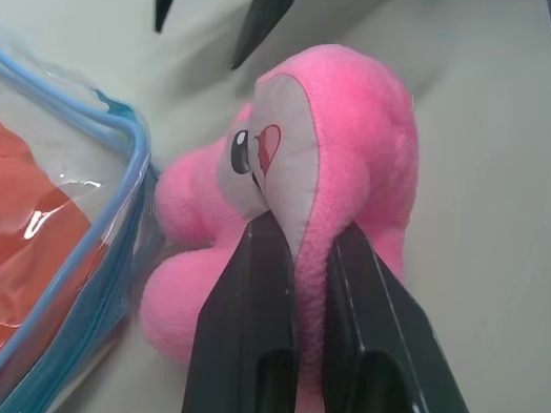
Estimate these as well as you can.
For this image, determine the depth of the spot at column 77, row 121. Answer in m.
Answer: That's 0.197 metres.
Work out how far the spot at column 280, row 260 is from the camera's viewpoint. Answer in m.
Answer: Approximately 0.065 metres.
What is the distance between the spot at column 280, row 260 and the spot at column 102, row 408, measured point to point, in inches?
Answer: Somewhere around 4.2 inches.
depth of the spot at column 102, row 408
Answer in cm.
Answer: Estimated at 13.3 centimetres.
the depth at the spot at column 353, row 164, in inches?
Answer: Roughly 3.1 inches.
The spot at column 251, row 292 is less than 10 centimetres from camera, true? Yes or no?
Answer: yes
